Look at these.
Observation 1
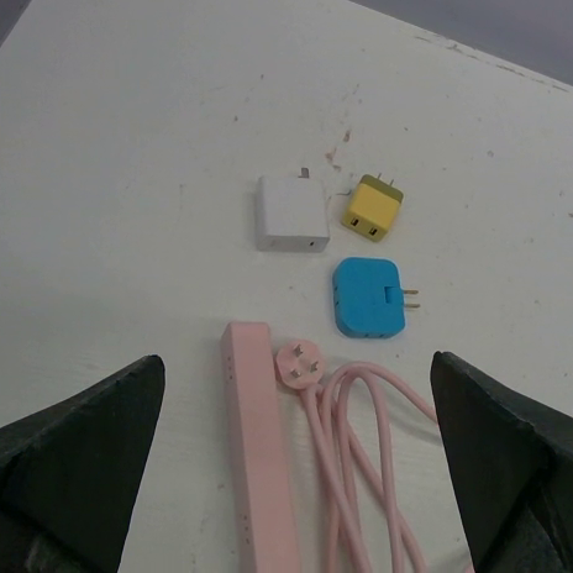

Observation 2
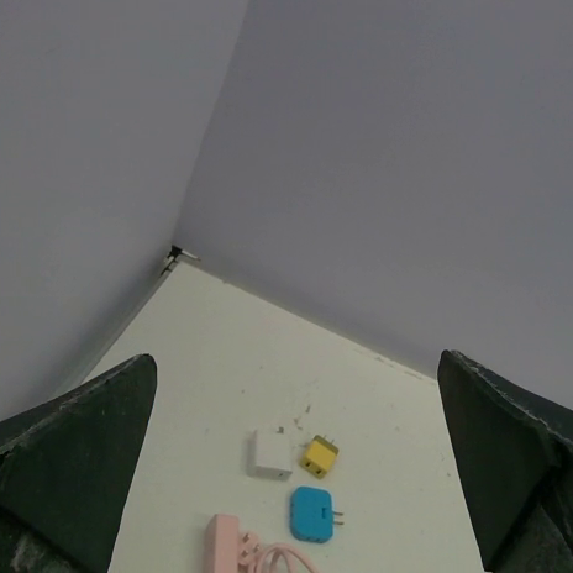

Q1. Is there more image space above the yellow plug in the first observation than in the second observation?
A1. no

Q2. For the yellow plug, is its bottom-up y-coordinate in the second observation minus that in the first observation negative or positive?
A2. negative

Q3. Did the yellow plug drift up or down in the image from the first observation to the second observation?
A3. down

